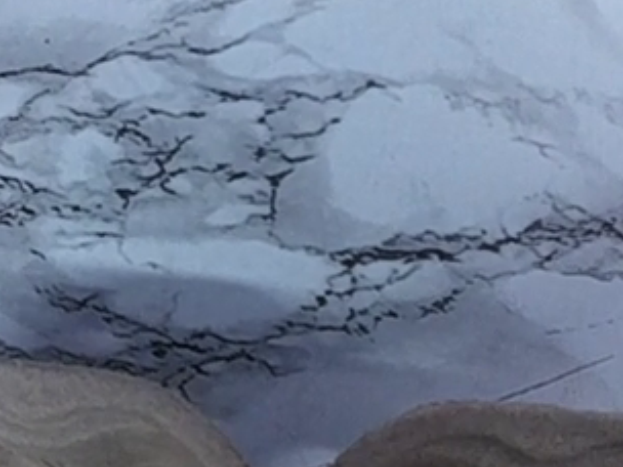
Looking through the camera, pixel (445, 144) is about 7.8 in away.
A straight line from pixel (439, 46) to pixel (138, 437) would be 5.5 in long.
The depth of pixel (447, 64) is 8.0 in.
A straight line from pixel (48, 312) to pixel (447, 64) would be 5.3 in long.
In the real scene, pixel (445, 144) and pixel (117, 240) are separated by 3.7 in, point to point.
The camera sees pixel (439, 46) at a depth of 8.0 in.
